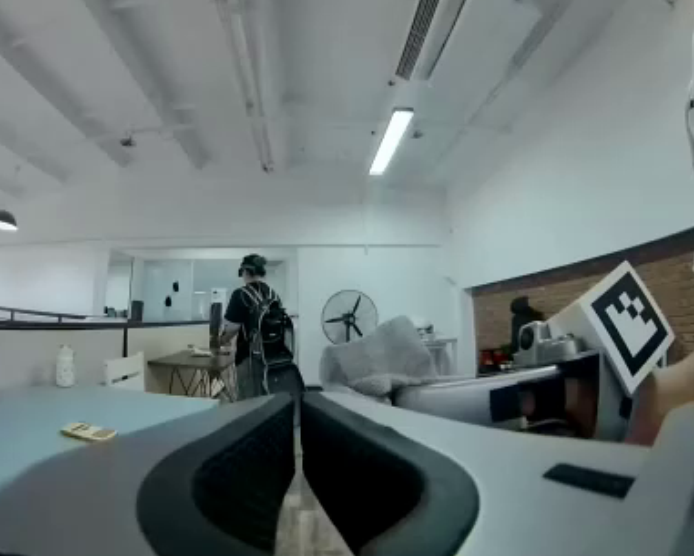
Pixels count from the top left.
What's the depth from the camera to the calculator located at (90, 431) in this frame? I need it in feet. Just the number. 1.6
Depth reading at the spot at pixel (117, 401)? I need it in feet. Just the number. 2.5
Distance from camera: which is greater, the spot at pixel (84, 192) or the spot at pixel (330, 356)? spot at pixel (84, 192)
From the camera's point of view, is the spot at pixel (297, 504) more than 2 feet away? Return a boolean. True
